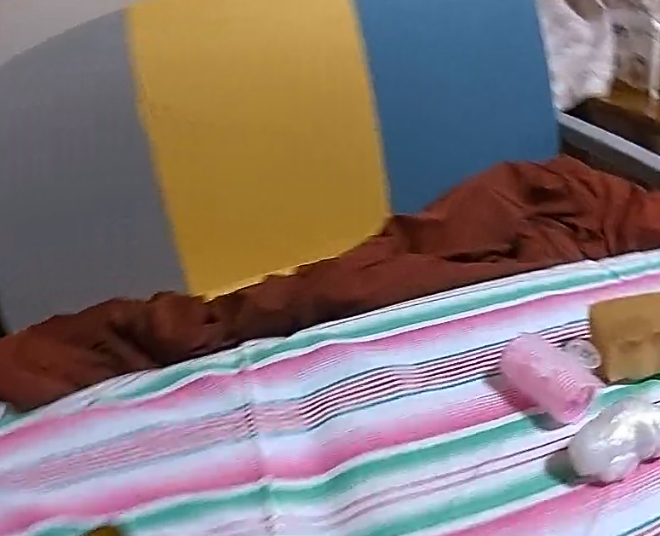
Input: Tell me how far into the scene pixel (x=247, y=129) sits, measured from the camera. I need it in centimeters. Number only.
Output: 86.5
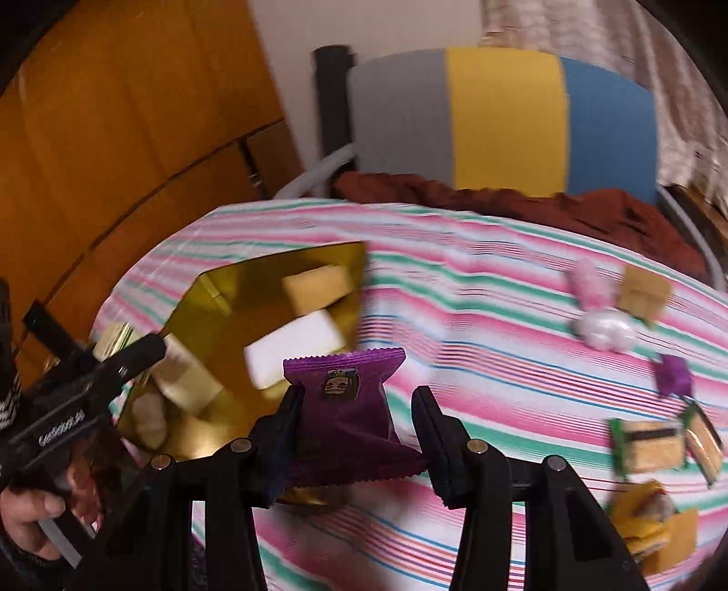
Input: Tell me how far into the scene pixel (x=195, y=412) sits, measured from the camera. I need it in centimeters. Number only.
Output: 26.2
